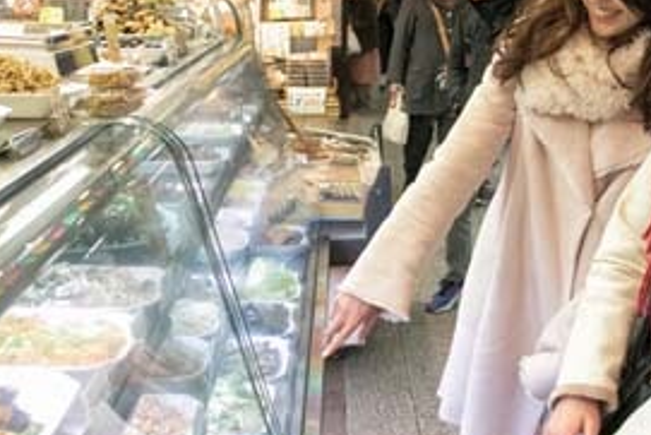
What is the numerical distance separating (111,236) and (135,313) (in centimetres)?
18

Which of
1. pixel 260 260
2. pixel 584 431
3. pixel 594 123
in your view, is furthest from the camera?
pixel 260 260

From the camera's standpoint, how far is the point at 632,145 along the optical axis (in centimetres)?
228

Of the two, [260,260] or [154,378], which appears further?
[260,260]

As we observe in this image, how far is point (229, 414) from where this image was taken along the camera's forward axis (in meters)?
2.91

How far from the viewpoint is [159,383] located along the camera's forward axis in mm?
2474

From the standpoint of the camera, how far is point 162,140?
2.53 metres

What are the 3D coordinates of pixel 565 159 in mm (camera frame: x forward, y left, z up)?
(2337, -542, 129)

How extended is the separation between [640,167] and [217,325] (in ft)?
4.18

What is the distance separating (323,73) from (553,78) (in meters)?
8.01

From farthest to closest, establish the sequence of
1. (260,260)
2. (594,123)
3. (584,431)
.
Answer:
(260,260)
(594,123)
(584,431)

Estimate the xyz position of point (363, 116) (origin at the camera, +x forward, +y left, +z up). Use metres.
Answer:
(13.20, -0.49, 1.27)

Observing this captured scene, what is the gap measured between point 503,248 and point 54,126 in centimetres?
107

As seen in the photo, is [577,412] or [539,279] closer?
[577,412]

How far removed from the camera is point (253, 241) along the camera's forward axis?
164 inches

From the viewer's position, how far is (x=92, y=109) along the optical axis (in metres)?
2.70

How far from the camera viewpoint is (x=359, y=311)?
2.42 meters

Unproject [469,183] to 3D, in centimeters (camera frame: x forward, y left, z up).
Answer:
(246, -34, 8)

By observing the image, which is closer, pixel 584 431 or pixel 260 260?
pixel 584 431

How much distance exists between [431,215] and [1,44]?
155 centimetres

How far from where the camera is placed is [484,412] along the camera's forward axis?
99.7 inches

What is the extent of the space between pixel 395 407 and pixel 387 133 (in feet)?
9.94

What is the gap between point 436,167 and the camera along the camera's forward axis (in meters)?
2.47
